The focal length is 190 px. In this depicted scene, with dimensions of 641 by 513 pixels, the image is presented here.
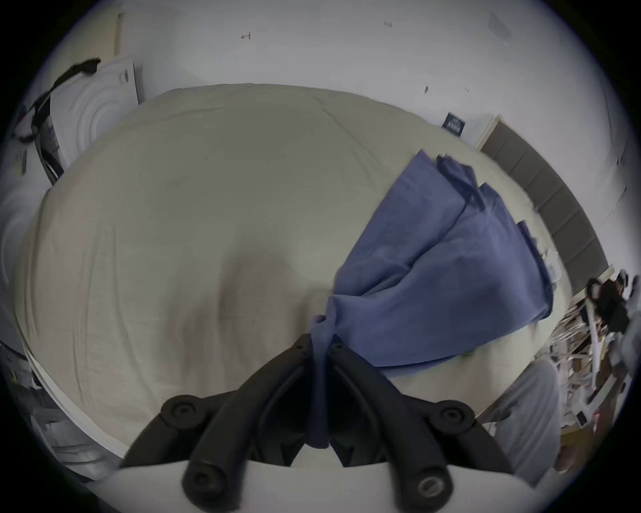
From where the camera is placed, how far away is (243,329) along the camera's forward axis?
11.8cm

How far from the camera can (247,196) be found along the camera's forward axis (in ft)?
0.58

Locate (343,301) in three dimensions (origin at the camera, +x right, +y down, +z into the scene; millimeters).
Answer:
(16, 32, 132)

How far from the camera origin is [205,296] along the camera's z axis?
0.12 metres

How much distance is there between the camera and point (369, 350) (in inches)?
5.04

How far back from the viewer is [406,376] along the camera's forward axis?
0.407 ft

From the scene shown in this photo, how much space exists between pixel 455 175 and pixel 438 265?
26.7 centimetres

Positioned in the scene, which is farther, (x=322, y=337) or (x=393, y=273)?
(x=393, y=273)

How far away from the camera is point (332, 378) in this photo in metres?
0.08

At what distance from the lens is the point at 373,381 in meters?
0.06

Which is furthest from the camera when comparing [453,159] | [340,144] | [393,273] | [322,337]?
[453,159]

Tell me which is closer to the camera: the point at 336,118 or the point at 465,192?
the point at 465,192

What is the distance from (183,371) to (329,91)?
0.96 m

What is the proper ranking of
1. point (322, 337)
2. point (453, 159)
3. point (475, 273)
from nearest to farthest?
point (322, 337) → point (475, 273) → point (453, 159)

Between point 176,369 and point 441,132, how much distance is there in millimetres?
1119

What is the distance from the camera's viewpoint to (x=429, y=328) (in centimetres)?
14.3

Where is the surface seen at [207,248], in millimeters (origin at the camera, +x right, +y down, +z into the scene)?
(-95, -7, 141)

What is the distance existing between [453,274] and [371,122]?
432 millimetres

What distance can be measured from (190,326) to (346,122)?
1.477ft

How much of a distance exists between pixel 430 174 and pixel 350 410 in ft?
1.21

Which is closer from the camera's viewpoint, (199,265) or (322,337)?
(322,337)

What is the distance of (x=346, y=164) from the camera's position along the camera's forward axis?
0.805 ft

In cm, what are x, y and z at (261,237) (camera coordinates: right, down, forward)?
(-5.1, -1.7, 15.7)
